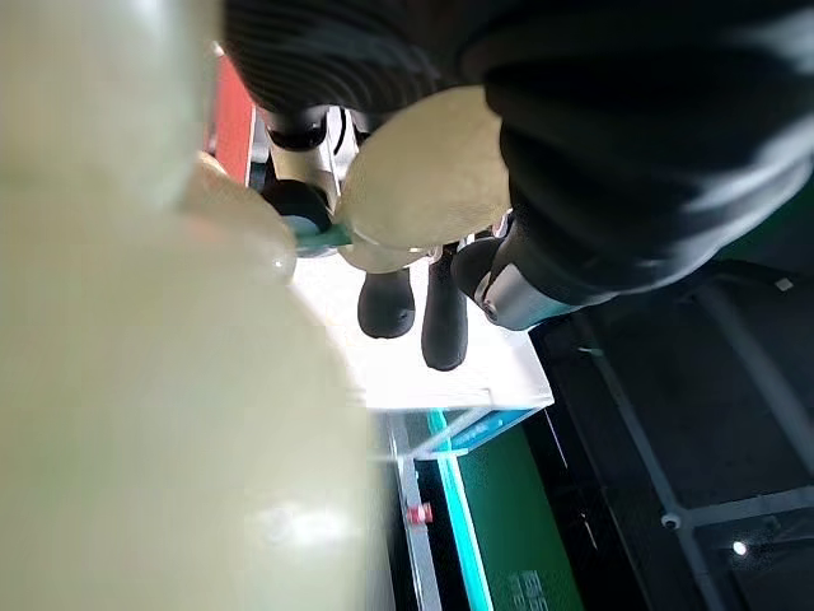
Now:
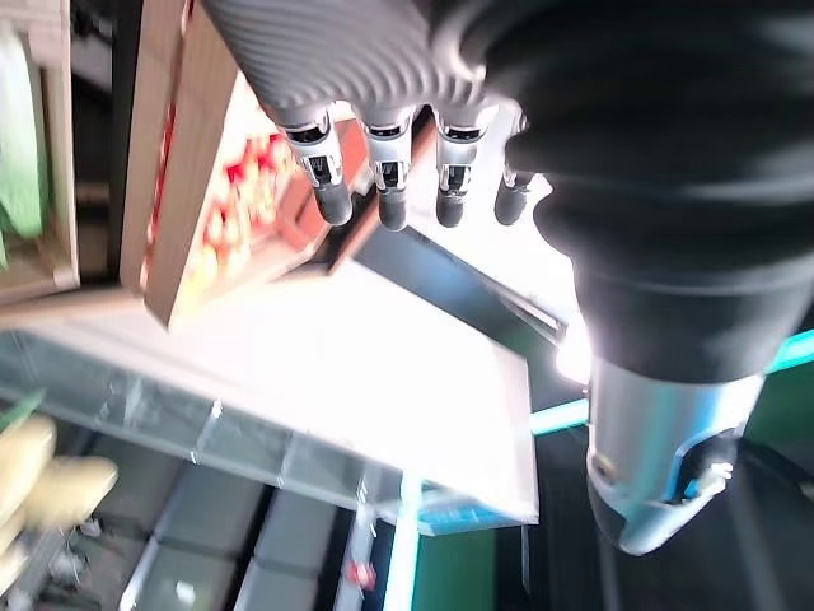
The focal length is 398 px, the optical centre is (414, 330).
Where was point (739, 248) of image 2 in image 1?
on the gripper
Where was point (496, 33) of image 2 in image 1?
on the gripper
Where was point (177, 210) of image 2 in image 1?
hidden
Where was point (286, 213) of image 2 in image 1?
hidden
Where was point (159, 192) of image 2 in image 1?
hidden
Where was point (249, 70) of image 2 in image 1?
on the gripper
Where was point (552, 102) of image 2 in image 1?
on the gripper
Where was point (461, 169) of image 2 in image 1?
moved
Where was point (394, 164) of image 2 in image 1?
moved
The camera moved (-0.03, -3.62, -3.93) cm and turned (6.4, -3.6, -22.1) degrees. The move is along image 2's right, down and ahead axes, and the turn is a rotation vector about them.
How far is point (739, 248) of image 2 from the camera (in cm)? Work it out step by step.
In image 1: it moves with the camera, so can't triangulate
Depth ≈ 5.0 cm
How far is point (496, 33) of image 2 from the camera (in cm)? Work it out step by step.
In image 1: it moves with the camera, so can't triangulate
Depth ≈ 5.0 cm
